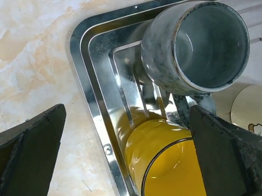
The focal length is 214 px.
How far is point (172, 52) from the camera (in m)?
0.177
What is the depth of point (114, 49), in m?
0.253
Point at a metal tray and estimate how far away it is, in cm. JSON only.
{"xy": [81, 55], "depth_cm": 23.6}
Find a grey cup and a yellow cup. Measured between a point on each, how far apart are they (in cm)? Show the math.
Grey cup: pixel (193, 45), depth ≈ 26.0 cm
Yellow cup: pixel (167, 170), depth ≈ 27.3 cm
Difference across the image ≈ 16.2 cm
Depth difference = 27.3 - 26.0 = 1.3 cm
Total distance = √(difference across the image² + depth difference²) = √(16.2² + 1.3²) = 16.3 cm
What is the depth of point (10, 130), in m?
0.099
